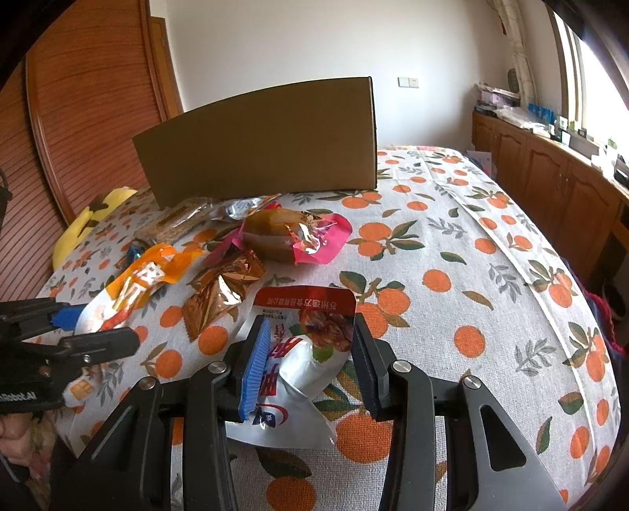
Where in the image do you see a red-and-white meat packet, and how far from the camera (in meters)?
(298, 354), 0.109 meters

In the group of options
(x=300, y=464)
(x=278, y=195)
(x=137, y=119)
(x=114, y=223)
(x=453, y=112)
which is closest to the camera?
(x=300, y=464)

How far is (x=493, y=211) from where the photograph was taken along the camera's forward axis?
195 millimetres

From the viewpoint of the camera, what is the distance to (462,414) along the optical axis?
0.05 metres

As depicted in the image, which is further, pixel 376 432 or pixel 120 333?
pixel 120 333

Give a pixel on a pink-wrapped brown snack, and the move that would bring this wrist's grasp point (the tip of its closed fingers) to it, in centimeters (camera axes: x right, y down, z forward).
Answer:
(291, 236), offset (-1.2, -5.2, 2.7)

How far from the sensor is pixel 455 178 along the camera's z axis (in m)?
0.26

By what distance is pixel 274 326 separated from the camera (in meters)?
0.12

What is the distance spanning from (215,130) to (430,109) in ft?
6.64

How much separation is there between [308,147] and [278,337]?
0.19 metres

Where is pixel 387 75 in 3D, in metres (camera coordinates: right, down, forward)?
(0.614, -1.439, 1.408)

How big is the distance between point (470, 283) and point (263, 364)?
0.448ft

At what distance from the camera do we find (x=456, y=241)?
16.9cm

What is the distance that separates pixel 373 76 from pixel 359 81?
72.75 inches

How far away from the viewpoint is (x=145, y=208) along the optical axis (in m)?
0.34

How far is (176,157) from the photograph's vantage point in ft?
0.81

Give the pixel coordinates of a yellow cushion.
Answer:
[94,219]

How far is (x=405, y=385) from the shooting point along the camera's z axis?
6.8 centimetres

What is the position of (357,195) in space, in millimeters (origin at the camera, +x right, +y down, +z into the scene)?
(51, -69, 246)

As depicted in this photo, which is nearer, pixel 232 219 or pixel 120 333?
pixel 120 333
